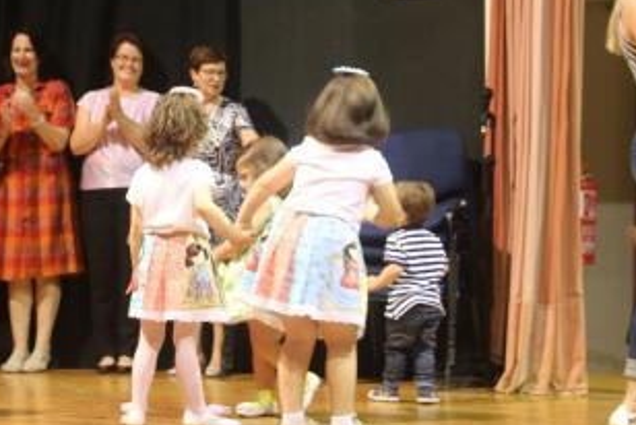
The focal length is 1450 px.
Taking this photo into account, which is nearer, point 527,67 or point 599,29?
point 527,67

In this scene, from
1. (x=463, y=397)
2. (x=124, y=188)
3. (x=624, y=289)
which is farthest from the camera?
(x=624, y=289)

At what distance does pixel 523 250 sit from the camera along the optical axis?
594 centimetres

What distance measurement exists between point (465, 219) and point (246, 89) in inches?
52.1

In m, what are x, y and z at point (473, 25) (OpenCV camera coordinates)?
(0.69, -0.82, 6.38)

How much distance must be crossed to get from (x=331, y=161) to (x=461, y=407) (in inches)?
59.0

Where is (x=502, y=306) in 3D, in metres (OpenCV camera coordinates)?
(0.77, 0.39, 6.10)

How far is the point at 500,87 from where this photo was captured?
615 centimetres

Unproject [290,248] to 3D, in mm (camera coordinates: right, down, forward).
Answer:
(-76, 98, 3945)

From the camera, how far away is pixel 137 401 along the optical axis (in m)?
4.28

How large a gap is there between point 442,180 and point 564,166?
50 centimetres

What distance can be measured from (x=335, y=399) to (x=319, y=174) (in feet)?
2.01

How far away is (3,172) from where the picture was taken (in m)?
6.70

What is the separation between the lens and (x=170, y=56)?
268 inches

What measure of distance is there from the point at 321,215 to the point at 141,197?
72 centimetres

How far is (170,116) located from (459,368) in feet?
7.87

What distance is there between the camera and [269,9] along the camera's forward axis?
22.3 ft

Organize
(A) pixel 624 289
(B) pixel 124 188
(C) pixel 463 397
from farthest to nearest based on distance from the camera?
(A) pixel 624 289, (B) pixel 124 188, (C) pixel 463 397

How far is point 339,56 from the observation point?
262 inches

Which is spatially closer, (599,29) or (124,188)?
(124,188)

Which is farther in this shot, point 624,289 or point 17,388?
point 624,289

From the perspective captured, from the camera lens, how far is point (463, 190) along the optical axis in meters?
6.10

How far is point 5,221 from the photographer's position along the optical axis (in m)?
6.61
